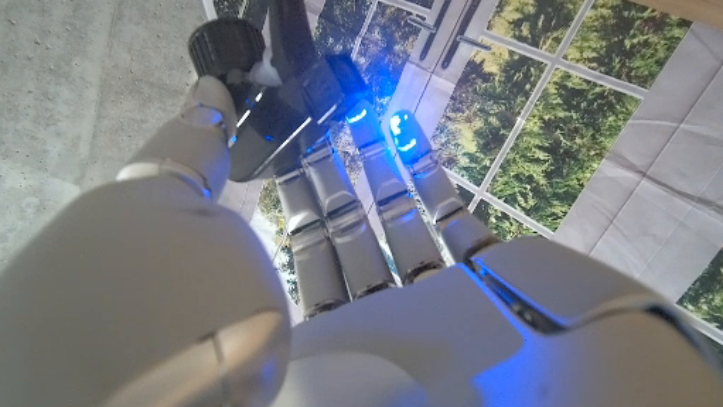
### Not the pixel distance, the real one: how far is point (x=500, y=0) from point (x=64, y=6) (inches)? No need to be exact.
about 32 in

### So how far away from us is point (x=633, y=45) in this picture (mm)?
about 401 mm

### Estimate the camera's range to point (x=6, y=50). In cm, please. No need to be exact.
about 62 cm

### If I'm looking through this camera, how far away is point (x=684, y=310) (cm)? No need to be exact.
about 37 cm

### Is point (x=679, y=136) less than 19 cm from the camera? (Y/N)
N

